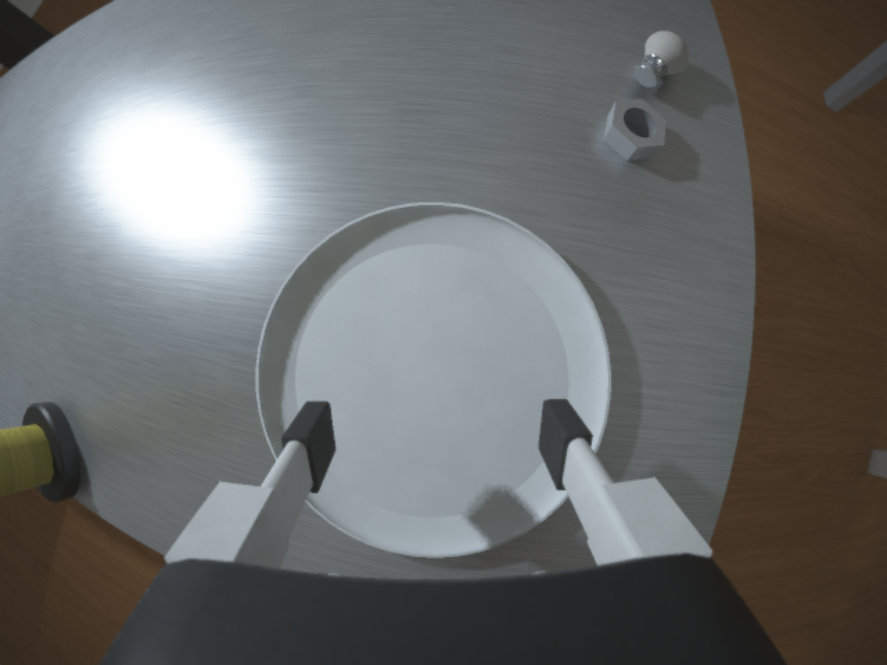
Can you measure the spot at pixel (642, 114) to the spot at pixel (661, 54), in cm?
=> 5
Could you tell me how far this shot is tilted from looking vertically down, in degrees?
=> 5
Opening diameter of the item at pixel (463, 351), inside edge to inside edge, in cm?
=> 18
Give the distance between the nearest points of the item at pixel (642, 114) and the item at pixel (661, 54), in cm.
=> 2
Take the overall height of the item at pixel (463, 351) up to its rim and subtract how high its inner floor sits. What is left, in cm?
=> 1
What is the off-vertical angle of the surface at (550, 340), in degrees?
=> 90
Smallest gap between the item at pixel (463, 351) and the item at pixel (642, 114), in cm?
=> 8
